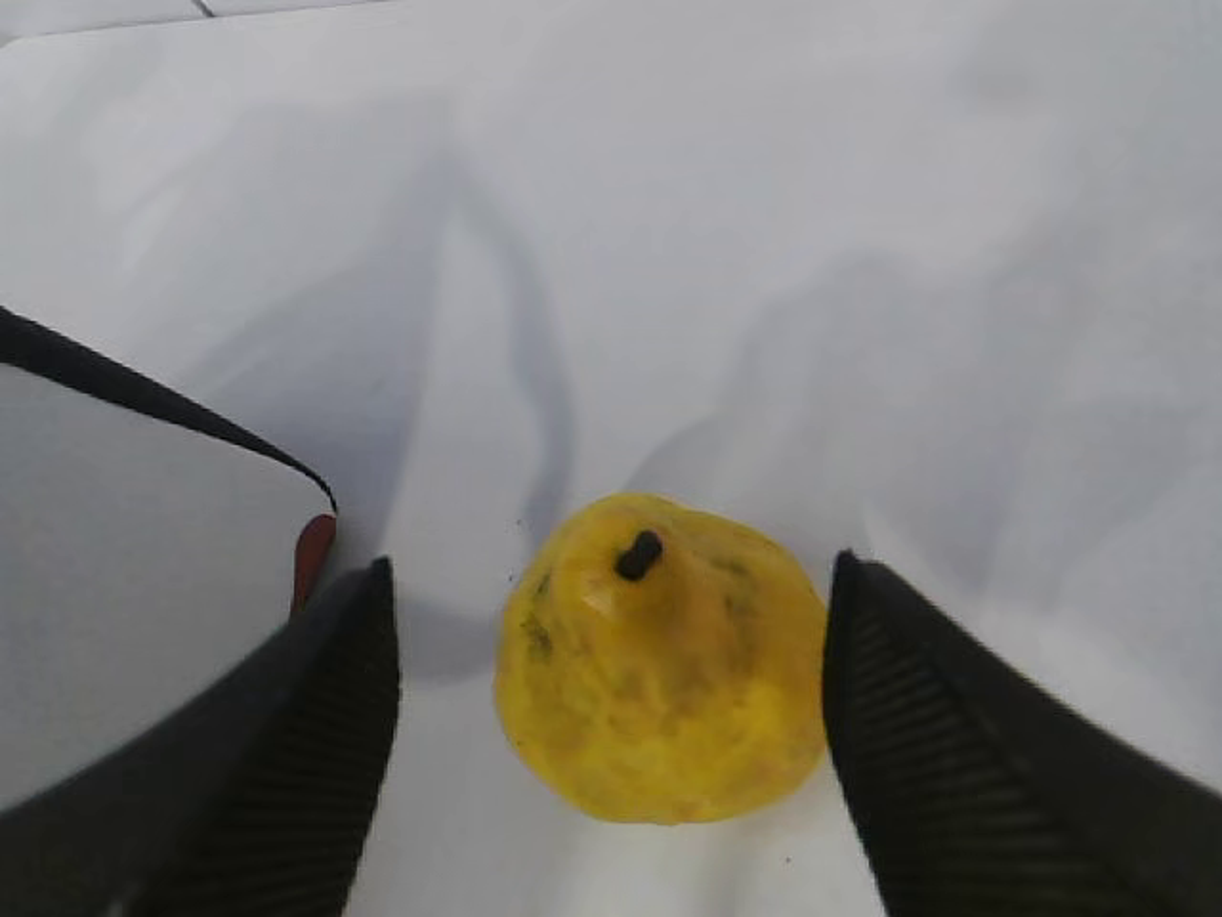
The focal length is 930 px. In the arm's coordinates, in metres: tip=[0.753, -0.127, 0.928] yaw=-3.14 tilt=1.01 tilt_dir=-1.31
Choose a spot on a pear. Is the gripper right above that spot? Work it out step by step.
Pear: pixel (659, 660)
Going straight down, the gripper lands at: (727, 717)
Error right in the picture ~ -0.007 m
Error up in the picture ~ 0.006 m
Picture right, in the arm's axes = (cos(yaw), sin(yaw)) = (cos(-3.14), sin(-3.14)) = (-1.000, -0.002)
Picture up, in the arm's axes = (-sin(yaw), cos(yaw)) = (0.002, -1.000)
Move = error right * picture right + error up * picture up = -0.007 * (-1.000, -0.002) + 0.006 * (0.002, -1.000) = (0.007, -0.006) m
Target = tip + move = (0.753, -0.127) + (0.007, -0.006) = (0.760, -0.133) m
Length of the move = sqrt(0.007**2 + (-0.006)**2) = 0.009 m
Lined up (within 0.02 m)? 0.009 < 0.02, so yes
